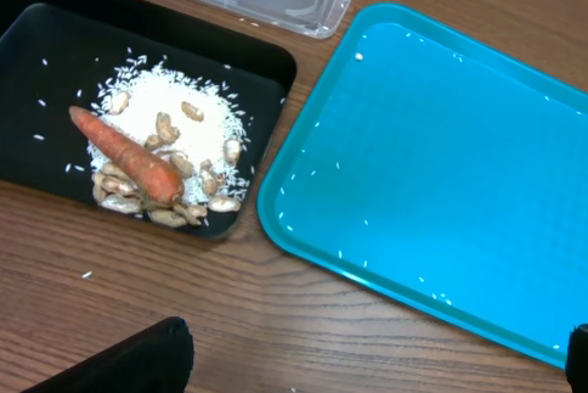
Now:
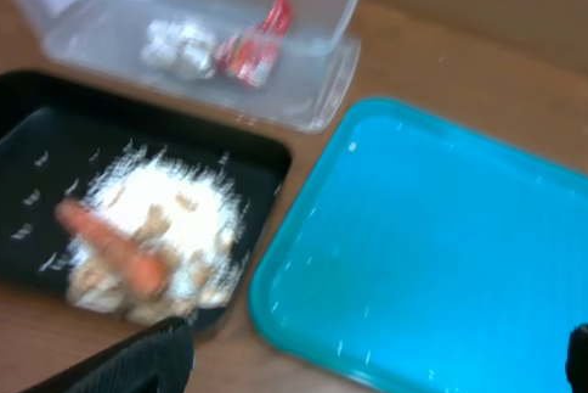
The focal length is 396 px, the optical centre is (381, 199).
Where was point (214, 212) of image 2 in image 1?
[220, 123]
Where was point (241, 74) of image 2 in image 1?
out of view
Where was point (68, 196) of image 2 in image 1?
[79, 98]
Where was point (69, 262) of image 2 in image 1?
[91, 163]
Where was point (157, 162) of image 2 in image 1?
[159, 70]
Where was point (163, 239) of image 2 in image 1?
[173, 148]
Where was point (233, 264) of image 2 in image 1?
[242, 173]
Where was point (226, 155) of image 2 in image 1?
[229, 63]
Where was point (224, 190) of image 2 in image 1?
[228, 101]
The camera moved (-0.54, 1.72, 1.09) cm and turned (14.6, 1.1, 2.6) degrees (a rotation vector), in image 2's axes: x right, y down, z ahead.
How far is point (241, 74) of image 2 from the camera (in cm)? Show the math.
In image 1: out of view, so can't triangulate
Depth: about 39.3 cm
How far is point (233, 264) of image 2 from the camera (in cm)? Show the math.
In image 1: (242, 173)
Lens distortion: small
With the camera's turn undone = (242, 173) rotated by (-14.6, -1.1, -2.6) degrees = (232, 282)
Shift in y = 282 - 264 = 18 px
Pixels from centre = 282 - 199 = 83 px
Depth = (focal length * move down - pixels from centre * move ahead) / shift = (396 * 1.72 - 83 * 1.09) / 18 = (681.12 - 90.47) / 18 = 590.65 / 18 = 32.8 cm
